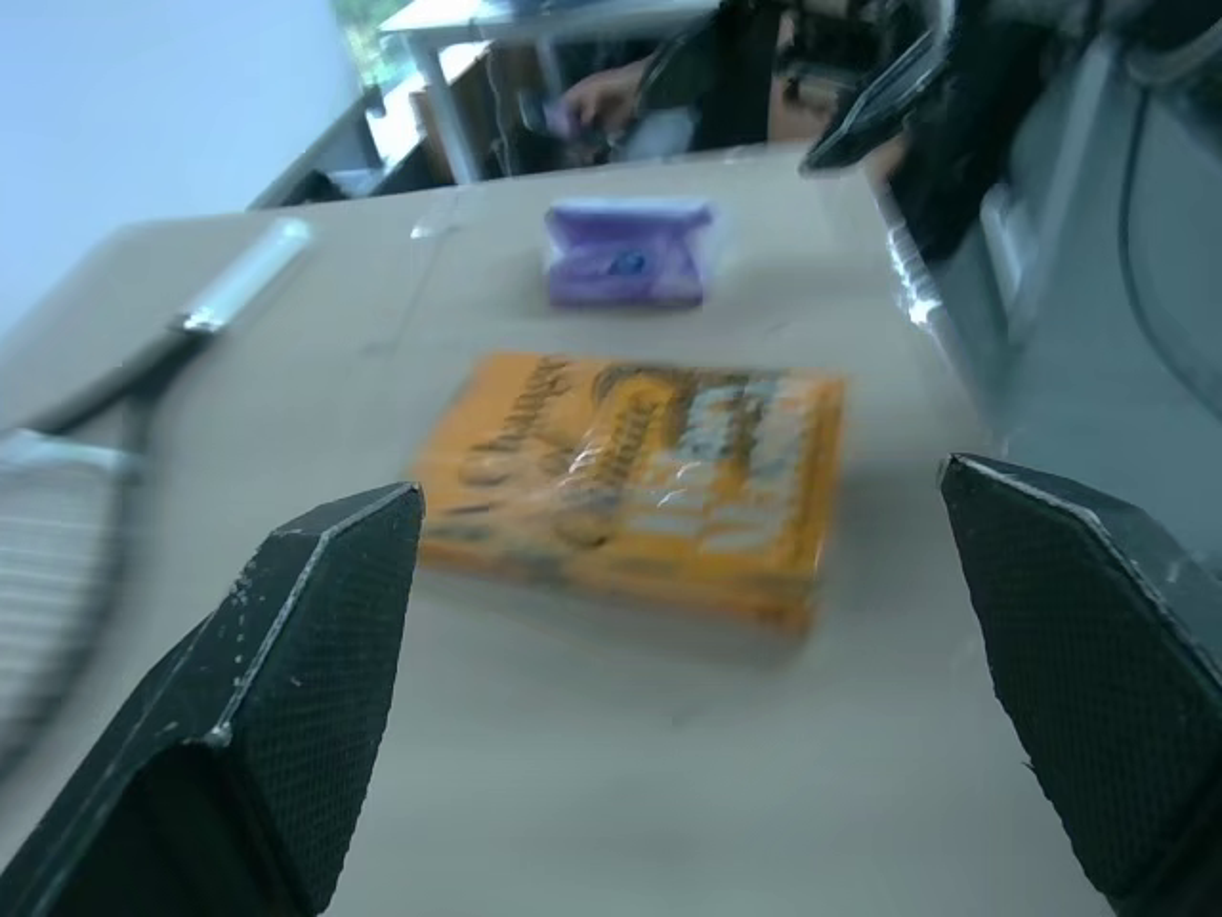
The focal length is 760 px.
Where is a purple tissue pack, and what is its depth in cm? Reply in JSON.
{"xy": [621, 249], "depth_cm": 54.6}
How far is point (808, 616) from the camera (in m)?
0.34
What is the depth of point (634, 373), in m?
0.46
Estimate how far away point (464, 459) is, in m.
0.43
